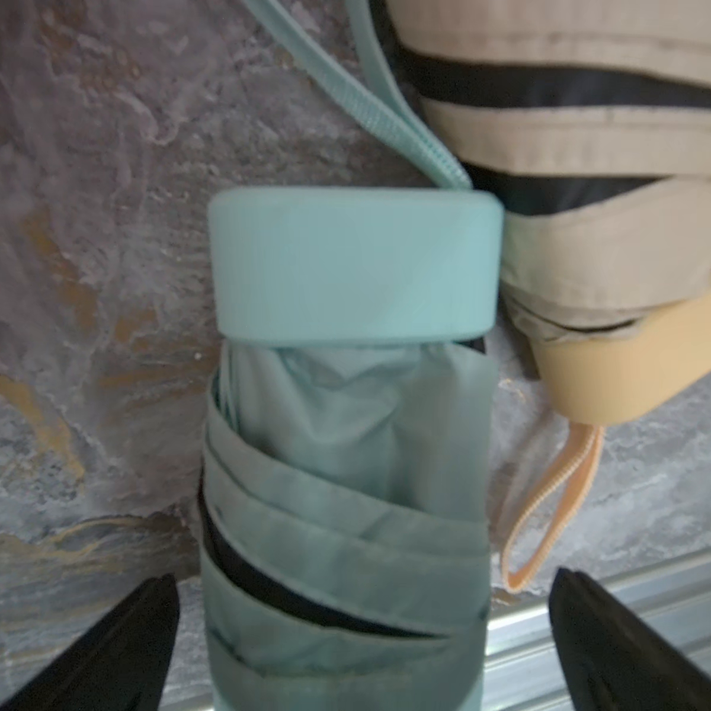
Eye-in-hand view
Which word wrongly describes where the tan umbrella at <607, 247> is relative to the mint umbrella at <347, 468>, right or left? Answer: left
The tan umbrella at <607, 247> would vanish from the frame earliest under a pan in which direction, right or left? Answer: left
Treating the picture as a map oriented with south at the top, which is further south: the mint umbrella at <347, 468> or the tan umbrella at <607, 247>? Answer: the tan umbrella
